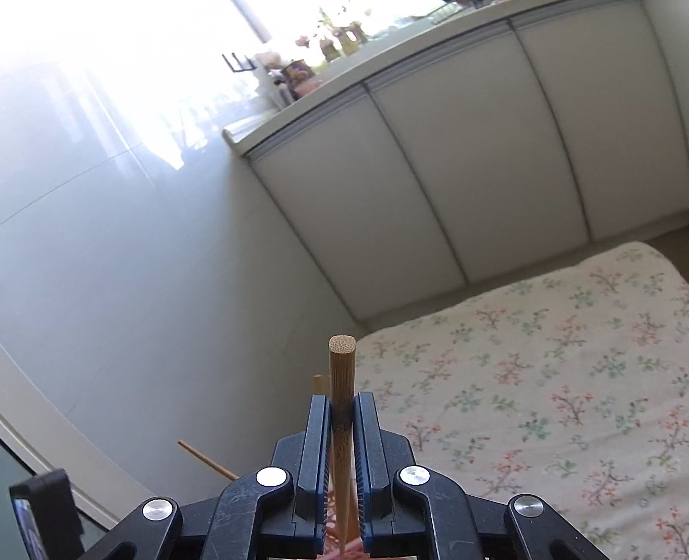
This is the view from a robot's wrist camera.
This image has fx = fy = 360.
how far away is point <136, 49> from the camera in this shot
About 713 mm.
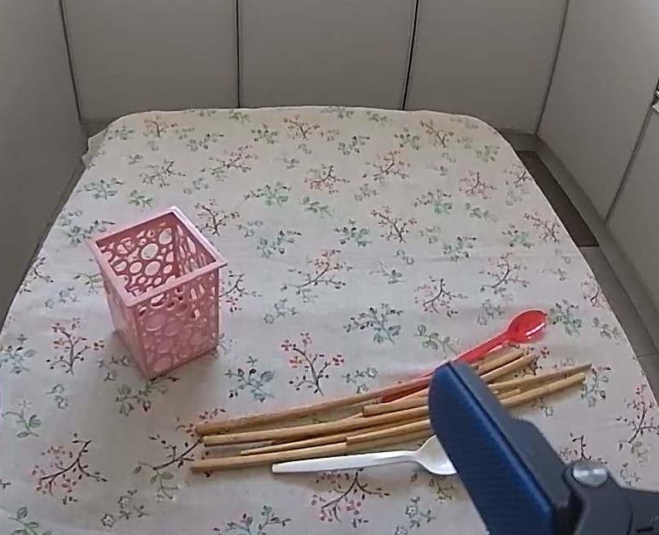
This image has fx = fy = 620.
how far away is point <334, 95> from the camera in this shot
About 1129 mm.
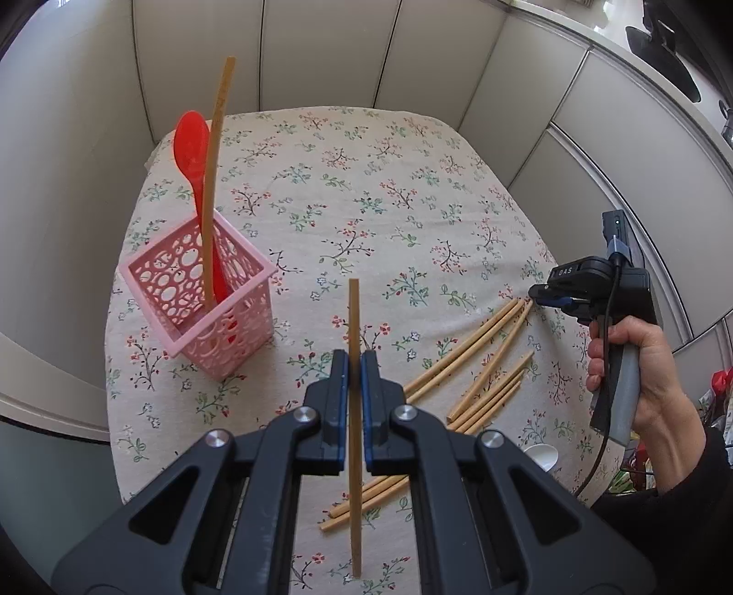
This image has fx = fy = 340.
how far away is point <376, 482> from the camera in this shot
About 189 mm.
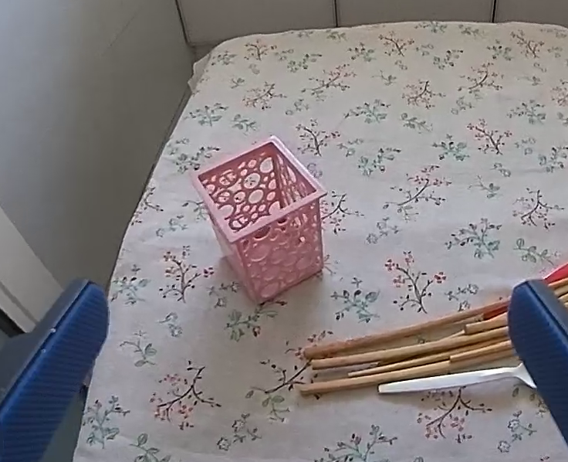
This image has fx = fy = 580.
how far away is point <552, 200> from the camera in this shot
About 419 mm.
